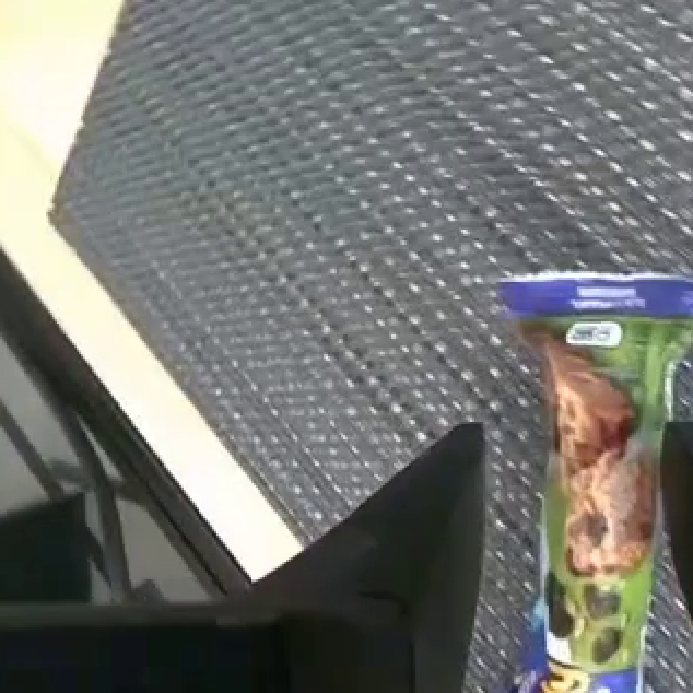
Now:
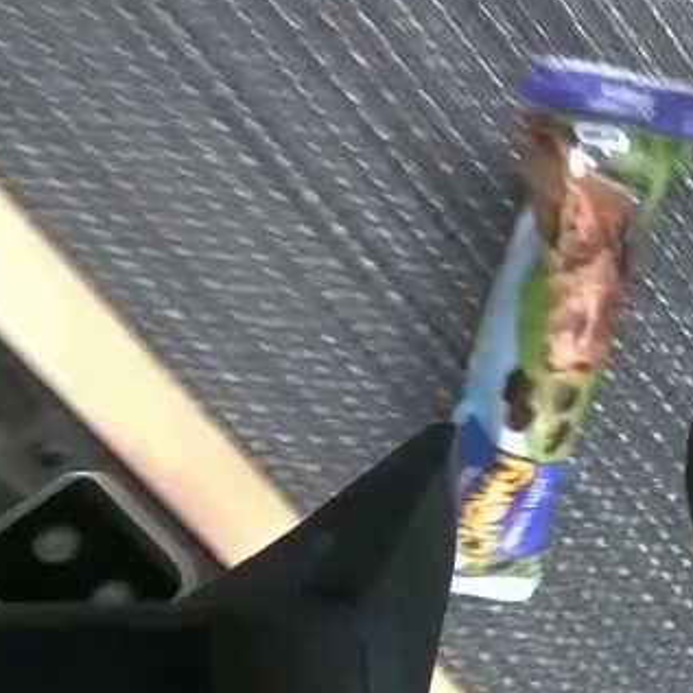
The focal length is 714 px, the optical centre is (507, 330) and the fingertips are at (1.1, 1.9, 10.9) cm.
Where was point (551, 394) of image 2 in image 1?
[584, 599]
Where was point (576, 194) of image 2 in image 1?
[568, 396]
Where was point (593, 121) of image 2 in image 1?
[583, 322]
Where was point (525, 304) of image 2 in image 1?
[549, 513]
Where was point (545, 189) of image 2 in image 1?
[548, 397]
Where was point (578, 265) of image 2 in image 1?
[583, 468]
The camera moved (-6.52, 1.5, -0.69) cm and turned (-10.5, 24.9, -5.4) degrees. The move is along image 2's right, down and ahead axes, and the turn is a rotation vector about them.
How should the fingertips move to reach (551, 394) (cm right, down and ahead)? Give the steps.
Same point in image 1: (584, 599)
Lens distortion: small
With the camera's turn undone = (584, 599) rotated by (10.5, -24.9, 5.4) degrees = (248, 458)
Disparity in x = 248 - 551 = -303 px
Pixels from centre = 248 - 507 = -259 px
Depth = (focal length × move right - pixels from centre × move ahead) / disparity = (714 × (-6.52) - (-259) × (-0.69)) / (-303) = (-4655.28 - 178.71) / (-303) = -4833.99 / (-303) = 16.0 cm
Right of the camera = (x - centre x) × depth / focal length = (551 - 507) × 16.0 / 714 = 1.0 cm
Down from the camera = (y - centre y) × depth / focal length = (394 - 330) × 16.0 / 714 = 1.4 cm
Offset = (right, down, depth) - fingertips = (1.0, 1.4, 16.0) - (1.1, 1.9, 10.9) = (-0.1, -0.5, 5.1) cm
Between the fingers? no
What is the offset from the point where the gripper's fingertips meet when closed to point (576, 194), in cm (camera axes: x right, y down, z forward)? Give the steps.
Same point in image 1: (568, 396)
Lens distortion: small
With the camera's turn undone = (568, 396) rotated by (10.5, -24.9, 5.4) degrees = (246, 253)
Disparity in x = 246 - 576 = -330 px
Pixels from centre = 246 - 507 = -261 px
Depth = (focal length × move right - pixels from centre × move ahead) / disparity = (714 × (-6.52) - (-261) × (-0.69)) / (-330) = (-4655.28 - 180.09) / (-330) = -4835.37 / (-330) = 14.7 cm
Right of the camera = (x - centre x) × depth / focal length = (576 - 507) × 14.7 / 714 = 1.4 cm
Down from the camera = (y - centre y) × depth / focal length = (194 - 330) × 14.7 / 714 = -2.8 cm
Offset = (right, down, depth) - fingertips = (1.4, -2.8, 14.7) - (1.1, 1.9, 10.9) = (0.3, -4.7, 3.8) cm
Between the fingers? no
